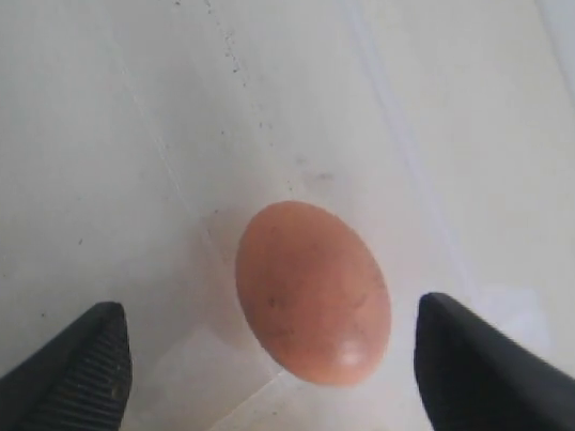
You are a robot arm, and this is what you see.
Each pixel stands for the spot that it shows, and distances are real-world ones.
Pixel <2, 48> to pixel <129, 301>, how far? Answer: 8.5 centimeters
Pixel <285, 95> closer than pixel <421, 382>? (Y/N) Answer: N
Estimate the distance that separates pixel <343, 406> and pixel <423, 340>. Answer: 10.8 centimeters
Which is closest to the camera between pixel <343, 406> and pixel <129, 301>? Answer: Pixel <129, 301>
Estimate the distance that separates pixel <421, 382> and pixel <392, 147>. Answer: 13.0 centimeters
